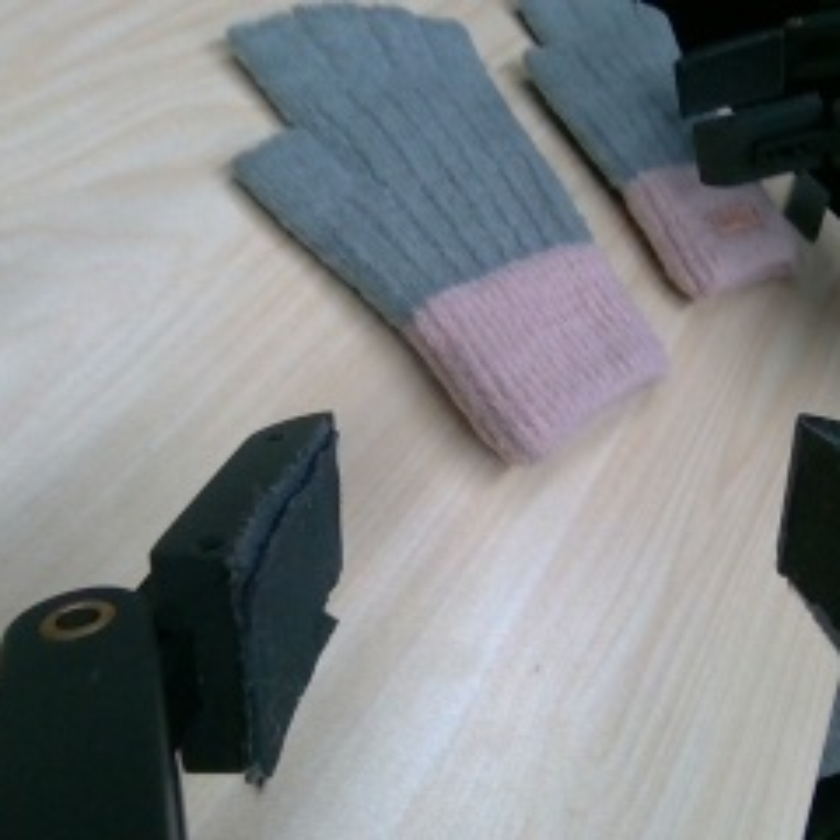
the pink cuff at (537,341) physical width:
50mm.
the ribbed grey knit glove at (407,183) / the pink cuff at (537,341) distance:
62mm.
